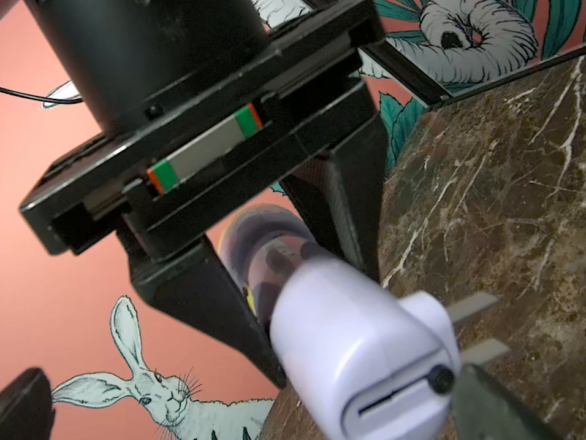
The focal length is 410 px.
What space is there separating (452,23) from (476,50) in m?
0.065

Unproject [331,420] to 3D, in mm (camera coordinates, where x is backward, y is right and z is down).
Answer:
(-98, 7, 40)

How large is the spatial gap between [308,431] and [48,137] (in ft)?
1.784

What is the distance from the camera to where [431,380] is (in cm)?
10.4

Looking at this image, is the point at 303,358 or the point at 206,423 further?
the point at 206,423

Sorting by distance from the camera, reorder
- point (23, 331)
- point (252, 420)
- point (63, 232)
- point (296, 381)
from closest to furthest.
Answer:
point (63, 232) → point (296, 381) → point (23, 331) → point (252, 420)

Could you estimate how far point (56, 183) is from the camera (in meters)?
0.089

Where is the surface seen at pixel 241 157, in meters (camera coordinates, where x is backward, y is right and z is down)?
(-0.100, -0.013, -0.015)

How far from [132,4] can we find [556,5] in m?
0.641

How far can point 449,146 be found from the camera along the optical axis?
63.6 cm

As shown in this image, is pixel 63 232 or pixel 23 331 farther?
pixel 23 331

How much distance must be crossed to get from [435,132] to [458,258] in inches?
10.43

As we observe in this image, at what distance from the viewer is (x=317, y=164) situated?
0.118 metres

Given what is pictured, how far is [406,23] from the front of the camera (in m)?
0.706

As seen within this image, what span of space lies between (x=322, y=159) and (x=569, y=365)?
0.319 m

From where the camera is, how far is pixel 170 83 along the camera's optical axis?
0.092 metres

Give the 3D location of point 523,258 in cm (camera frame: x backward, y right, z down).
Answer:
(-42.5, 21.4, 2.9)

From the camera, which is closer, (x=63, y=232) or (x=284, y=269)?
(x=63, y=232)

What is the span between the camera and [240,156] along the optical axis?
0.100 m

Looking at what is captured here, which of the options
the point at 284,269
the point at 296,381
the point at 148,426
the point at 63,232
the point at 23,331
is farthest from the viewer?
the point at 148,426

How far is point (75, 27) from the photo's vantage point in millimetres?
86

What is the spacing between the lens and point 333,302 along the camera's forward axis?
0.364 feet

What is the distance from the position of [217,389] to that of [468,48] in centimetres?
65.8
